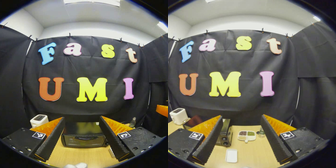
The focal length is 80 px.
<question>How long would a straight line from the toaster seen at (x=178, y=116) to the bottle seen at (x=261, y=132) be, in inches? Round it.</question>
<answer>Looks like 33 in.</answer>
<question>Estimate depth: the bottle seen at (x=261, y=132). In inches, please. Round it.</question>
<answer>The bottle seen at (x=261, y=132) sits about 19 in away.</answer>
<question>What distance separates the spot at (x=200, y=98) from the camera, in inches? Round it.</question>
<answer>Somewhere near 28 in.</answer>
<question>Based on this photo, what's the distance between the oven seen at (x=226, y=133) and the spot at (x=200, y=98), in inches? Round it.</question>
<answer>They're about 23 in apart.</answer>
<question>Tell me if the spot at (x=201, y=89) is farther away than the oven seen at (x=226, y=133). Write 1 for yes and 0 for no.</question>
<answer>1</answer>
